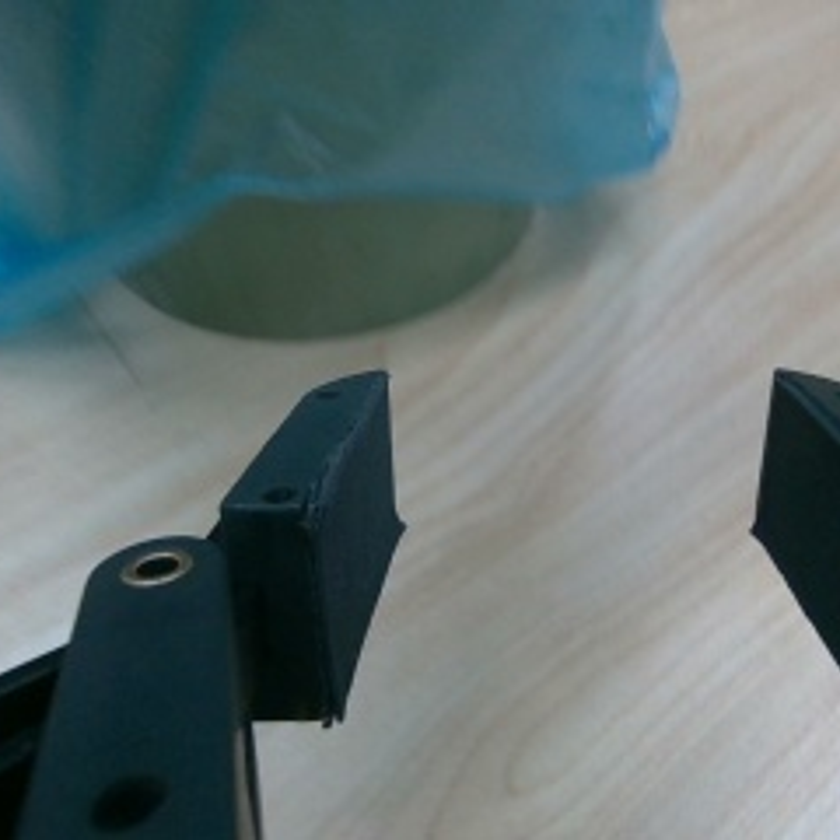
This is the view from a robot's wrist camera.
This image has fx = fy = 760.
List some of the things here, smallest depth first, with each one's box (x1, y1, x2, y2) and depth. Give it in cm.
black plastic part: [18, 539, 259, 840], 6.4 cm
black plastic part: [214, 374, 402, 721], 9.0 cm
green trash bin: [126, 200, 532, 340], 21.7 cm

